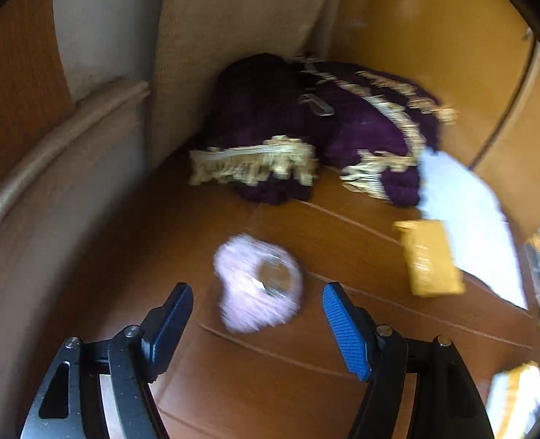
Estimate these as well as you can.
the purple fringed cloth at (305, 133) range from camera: 6.4 in
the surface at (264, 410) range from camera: 3.8 in
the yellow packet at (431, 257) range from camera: 6.3 in
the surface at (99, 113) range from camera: 3.5 in
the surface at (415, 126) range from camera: 7.4 in
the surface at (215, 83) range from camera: 6.2 in
